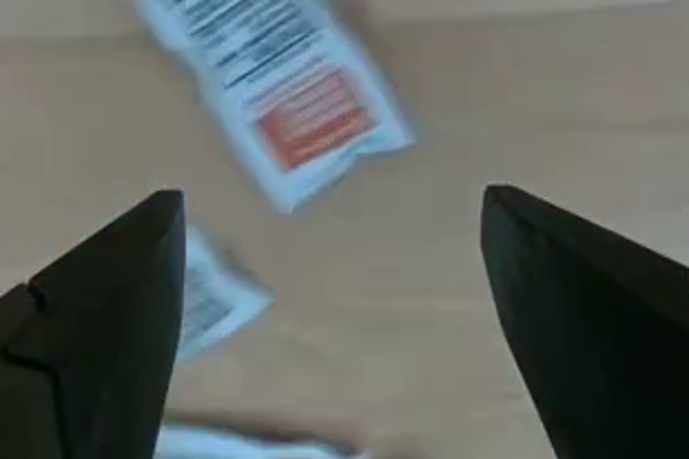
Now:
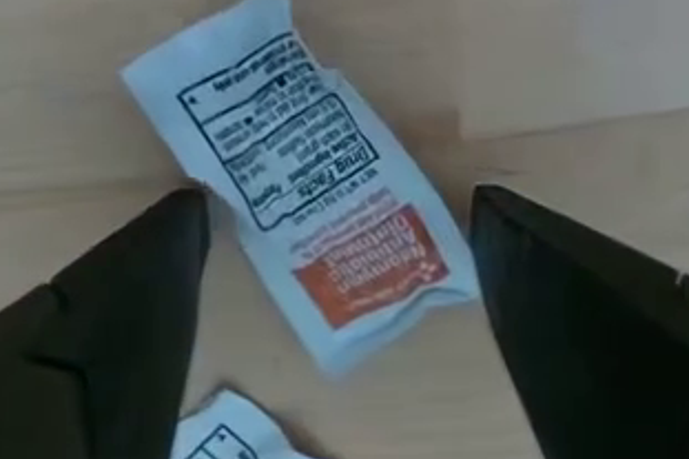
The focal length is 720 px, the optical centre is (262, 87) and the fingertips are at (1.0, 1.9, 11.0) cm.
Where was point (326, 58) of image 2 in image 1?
out of view
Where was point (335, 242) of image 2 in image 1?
[282, 99]
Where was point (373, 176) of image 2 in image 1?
[311, 45]
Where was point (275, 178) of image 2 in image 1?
[233, 47]
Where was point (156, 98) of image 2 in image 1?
out of view
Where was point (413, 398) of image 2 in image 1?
[339, 233]
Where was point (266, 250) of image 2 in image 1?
[225, 105]
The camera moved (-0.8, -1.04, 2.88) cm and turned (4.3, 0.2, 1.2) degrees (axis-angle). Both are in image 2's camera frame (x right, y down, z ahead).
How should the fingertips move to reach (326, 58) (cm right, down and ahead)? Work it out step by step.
Match in image 1: out of view, so can't triangulate
Depth ≈ 9.9 cm
Right of the camera = (x − centre x) × depth / focal length = (326 − 262) × 9.9 / 720 = 0.9 cm
Down from the camera = (y − centre y) × depth / focal length = (58 − 87) × 9.9 / 720 = -0.4 cm
From the fingertips = (right, down, depth) − fingertips = (0.9, -0.4, 9.9) − (1.0, 1.9, 11.0) = (-0.1, -2.3, -1.1) cm
Is that point where the fingertips would close? no
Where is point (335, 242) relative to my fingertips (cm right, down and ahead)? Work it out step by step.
Match in image 1: (282, 99)
Lens distortion: small
With the camera's turn undone = (282, 99) rotated by (-4.3, -0.2, -1.2) degrees = (280, 153)
Parallax in y = 153 − 242 = -89 px
Pixels from centre = 153 − 87 = 66 px
Depth = (focal length × move down − pixels from centre × move ahead) / parallax = (720 × (-1.04) − 66 × 2.88) / (-89) = (-748.8 − 190.08) / (-89) = -938.88 / (-89) = 10.5 cm
Right of the camera = (x − centre x) × depth / focal length = (335 − 262) × 10.5 / 720 = 1.1 cm
Down from the camera = (y − centre y) × depth / focal length = (242 − 87) × 10.5 / 720 = 2.3 cm
From the fingertips = (right, down, depth) − fingertips = (1.1, 2.3, 10.5) − (1.0, 1.9, 11.0) = (0.1, 0.4, -0.5) cm
Is that point where the fingertips would close? yes
